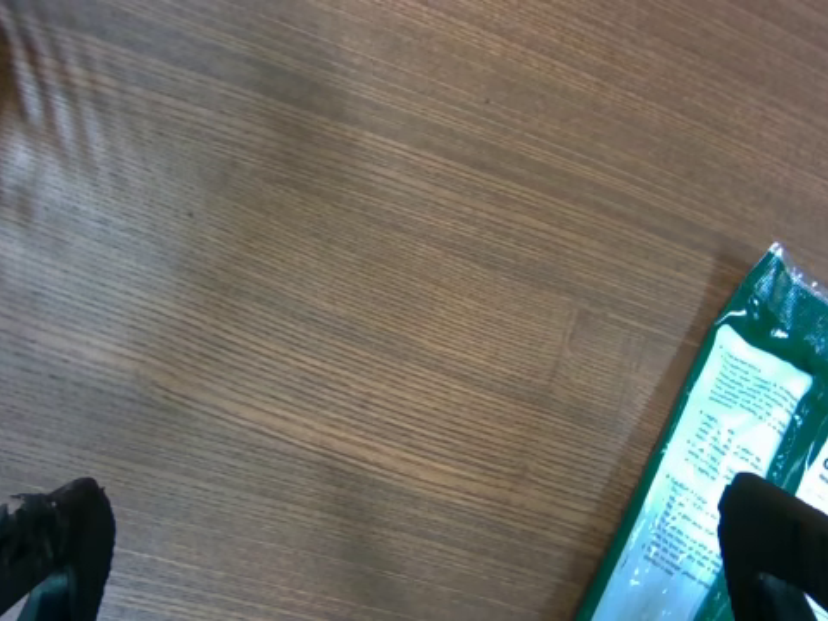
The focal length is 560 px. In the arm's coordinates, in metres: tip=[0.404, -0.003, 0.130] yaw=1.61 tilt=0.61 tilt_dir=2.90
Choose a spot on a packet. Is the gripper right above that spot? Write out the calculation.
Packet: at (813, 407)
Going straight down, the gripper lands at: (359, 433)
Error right in the picture ~ 0.218 m
Error up in the picture ~ 0.011 m
Picture right, in the arm's axes = (cos(yaw), sin(yaw)) = (cos(1.61), sin(1.61)) = (-0.039, 0.999)
Picture up, in the arm's axes = (-sin(yaw), cos(yaw)) = (-0.999, -0.039)
Move = error right * picture right + error up * picture up = 0.218 * (-0.039, 0.999) + 0.011 * (-0.999, -0.039) = (-0.019, 0.217) m
Target = tip + move = (0.404, -0.003) + (-0.019, 0.217) = (0.385, 0.214) m
Distance to move = sqrt((-0.019)**2 + 0.217**2) = 0.218 m
Lined up (within 0.02 m)? 0.218 >= 0.02, so no
